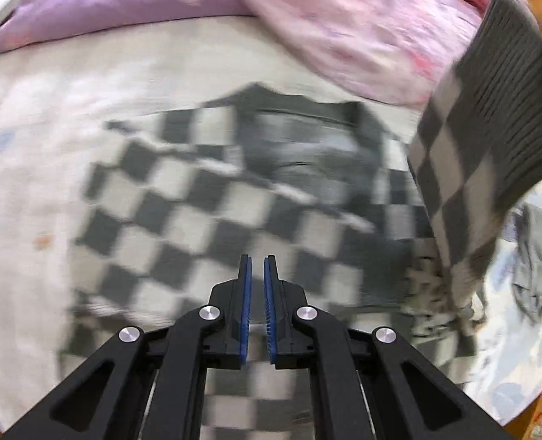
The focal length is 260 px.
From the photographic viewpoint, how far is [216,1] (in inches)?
13.32

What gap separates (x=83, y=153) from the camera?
27.6 cm

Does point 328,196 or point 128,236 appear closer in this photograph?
point 128,236

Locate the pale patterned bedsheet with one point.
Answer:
[5, 180]

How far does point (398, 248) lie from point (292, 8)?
41.3cm

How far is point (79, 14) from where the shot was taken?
28.3cm

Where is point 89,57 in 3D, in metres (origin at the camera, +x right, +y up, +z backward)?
(-0.344, 0.304, -0.324)

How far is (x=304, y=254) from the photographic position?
0.952 ft

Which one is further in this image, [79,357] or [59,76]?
[59,76]

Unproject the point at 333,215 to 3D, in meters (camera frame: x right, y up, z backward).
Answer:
(0.076, 0.005, -0.308)

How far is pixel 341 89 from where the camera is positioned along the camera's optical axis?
37.3cm

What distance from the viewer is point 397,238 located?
313 millimetres

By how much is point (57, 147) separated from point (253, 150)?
305mm

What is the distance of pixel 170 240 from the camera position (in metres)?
0.264

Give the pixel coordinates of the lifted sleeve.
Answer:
(478,138)

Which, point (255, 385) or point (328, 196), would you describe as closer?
point (255, 385)

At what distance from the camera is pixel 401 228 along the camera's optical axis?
31.7 cm

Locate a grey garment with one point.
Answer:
(540,272)

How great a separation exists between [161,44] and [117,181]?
27.5 cm

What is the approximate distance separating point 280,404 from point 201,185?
0.270 meters
